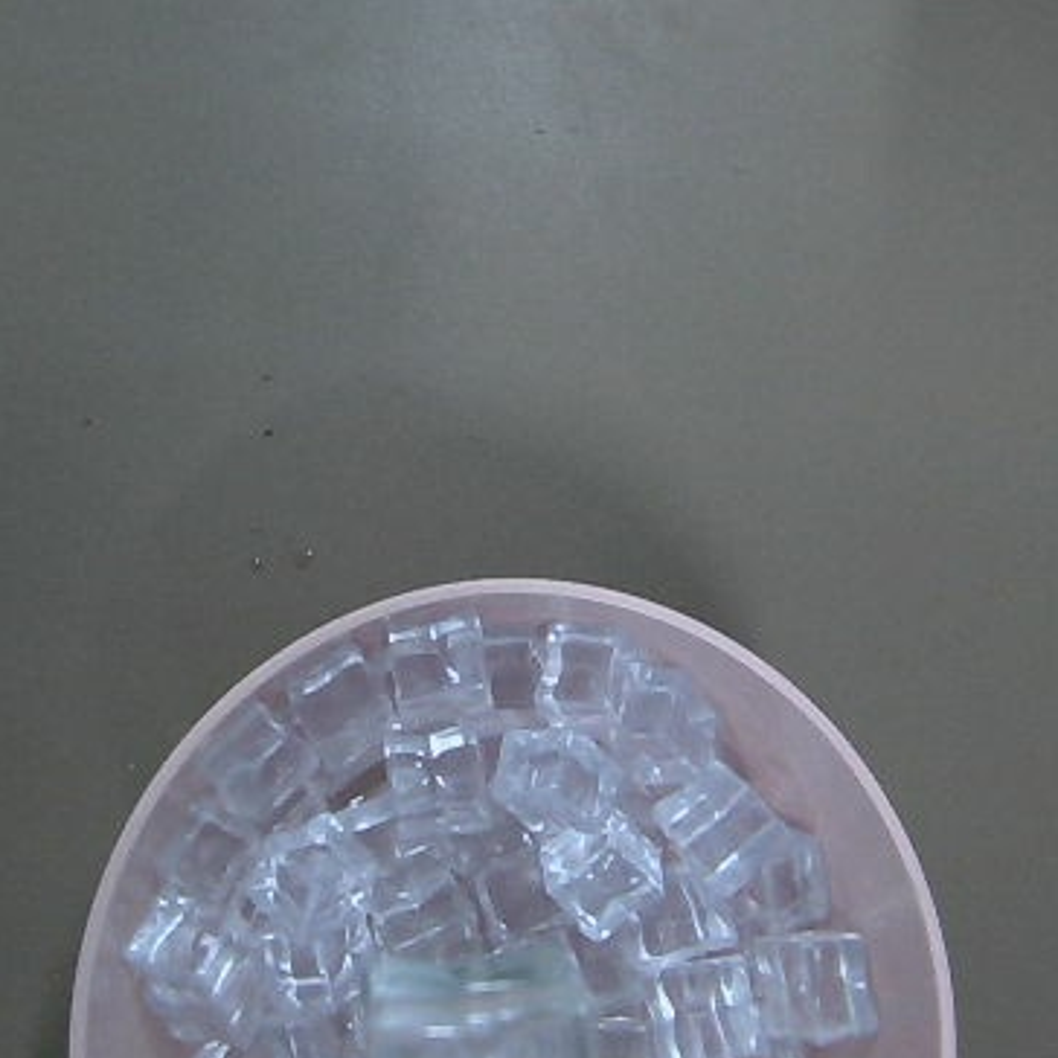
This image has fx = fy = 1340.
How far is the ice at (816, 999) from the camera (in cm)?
31.7
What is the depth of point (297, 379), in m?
0.411
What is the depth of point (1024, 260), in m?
0.437
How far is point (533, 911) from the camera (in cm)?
34.4
